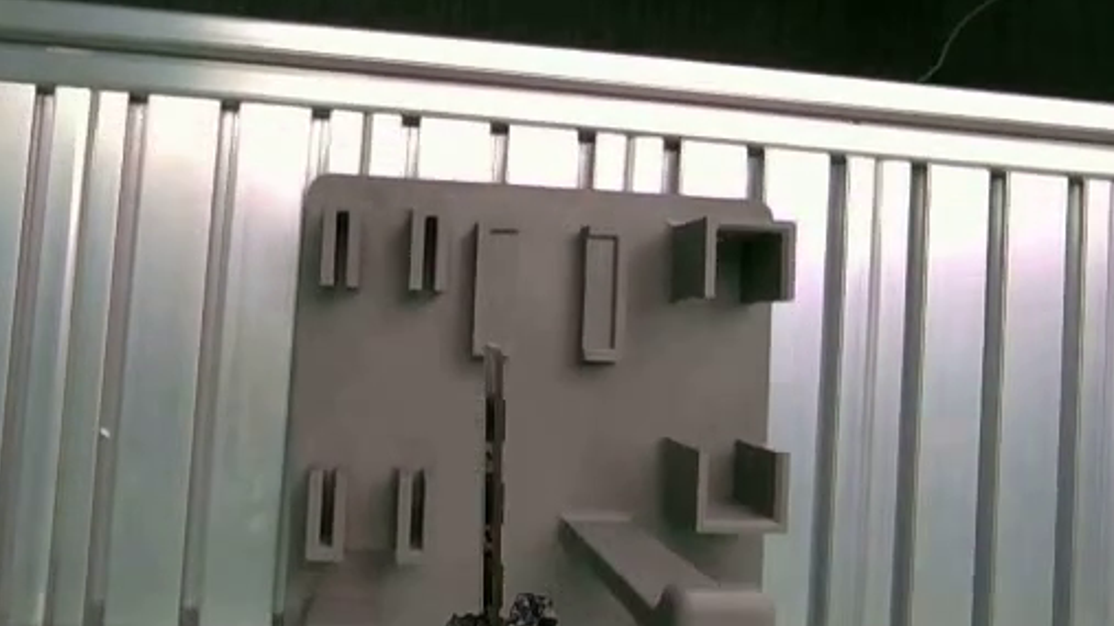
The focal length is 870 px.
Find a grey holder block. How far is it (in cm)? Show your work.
Position in the image: (730, 495)
Edge pixels: (665, 486), (788, 490)
Span in the image = sqrt((788 - 665)^2 + (490 - 486)^2) = 123 px
Real span ≈ 4.9 cm
Depth = focal length * real span / span in the image = 870 * 4.9 / 123 = 34.7 cm
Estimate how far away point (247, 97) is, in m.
0.379
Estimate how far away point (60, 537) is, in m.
0.365
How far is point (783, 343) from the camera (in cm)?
39.3
